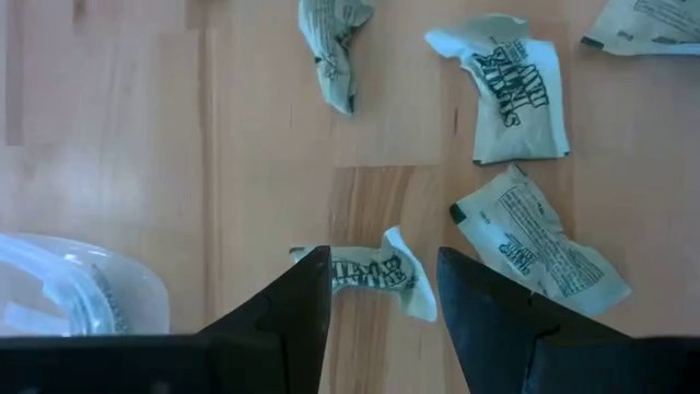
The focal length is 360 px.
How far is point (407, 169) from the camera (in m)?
0.13
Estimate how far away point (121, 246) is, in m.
0.16
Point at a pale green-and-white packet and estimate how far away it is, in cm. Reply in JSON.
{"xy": [504, 217], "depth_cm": 11.9}
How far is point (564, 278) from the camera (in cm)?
11.4
